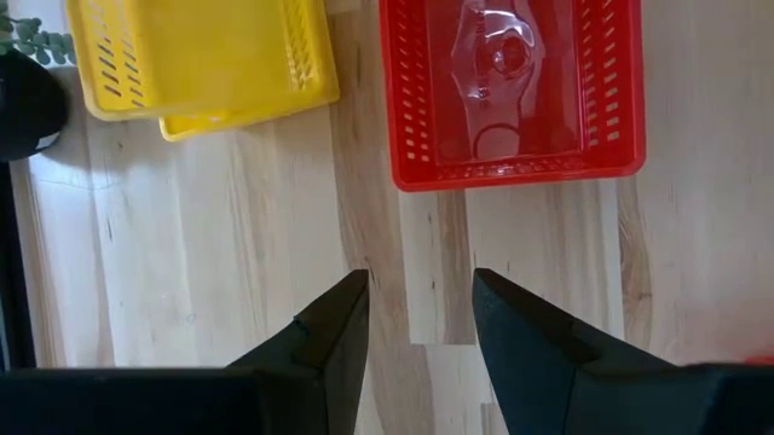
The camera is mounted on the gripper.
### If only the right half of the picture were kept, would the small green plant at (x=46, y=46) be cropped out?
yes

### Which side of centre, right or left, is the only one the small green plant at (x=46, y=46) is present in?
left

